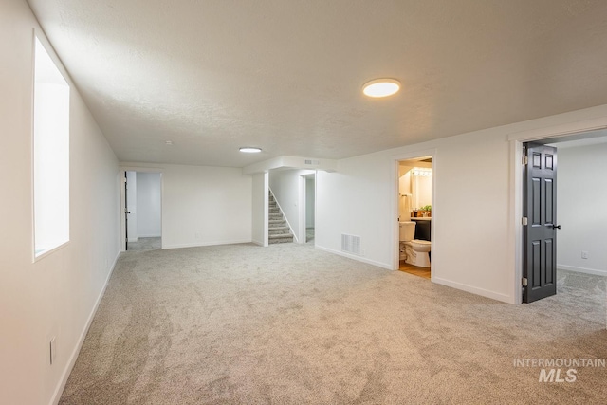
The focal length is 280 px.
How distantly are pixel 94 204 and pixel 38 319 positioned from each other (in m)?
2.09

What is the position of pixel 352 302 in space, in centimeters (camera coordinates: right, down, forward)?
(59, 121, 344)

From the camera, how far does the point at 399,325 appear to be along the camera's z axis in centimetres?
279

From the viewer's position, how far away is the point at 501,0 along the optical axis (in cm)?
131

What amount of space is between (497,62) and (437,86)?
46cm

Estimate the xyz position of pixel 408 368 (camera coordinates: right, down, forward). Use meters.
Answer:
(0.77, 1.23, 2.09)

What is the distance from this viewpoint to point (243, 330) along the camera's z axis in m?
2.69

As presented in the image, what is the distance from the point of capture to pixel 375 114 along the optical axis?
3023 millimetres

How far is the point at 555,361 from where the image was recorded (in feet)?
7.18

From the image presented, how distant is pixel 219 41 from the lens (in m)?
1.66

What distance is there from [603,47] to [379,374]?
8.27 feet

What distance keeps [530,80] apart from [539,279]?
2661 mm

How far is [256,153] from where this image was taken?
18.2 feet

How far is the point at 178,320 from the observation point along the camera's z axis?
291cm

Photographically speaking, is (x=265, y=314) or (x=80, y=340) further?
(x=265, y=314)

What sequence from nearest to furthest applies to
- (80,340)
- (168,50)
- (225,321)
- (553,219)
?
(168,50)
(80,340)
(225,321)
(553,219)

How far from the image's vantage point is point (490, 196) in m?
3.63

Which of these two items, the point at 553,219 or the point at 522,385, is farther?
the point at 553,219

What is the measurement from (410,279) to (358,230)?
1.60 m

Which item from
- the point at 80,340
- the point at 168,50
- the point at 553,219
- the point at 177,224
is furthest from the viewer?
the point at 177,224

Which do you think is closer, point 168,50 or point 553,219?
point 168,50

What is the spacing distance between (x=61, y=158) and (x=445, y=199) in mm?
4404

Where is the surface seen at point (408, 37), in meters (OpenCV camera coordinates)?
(0.59, -0.93, 1.60)
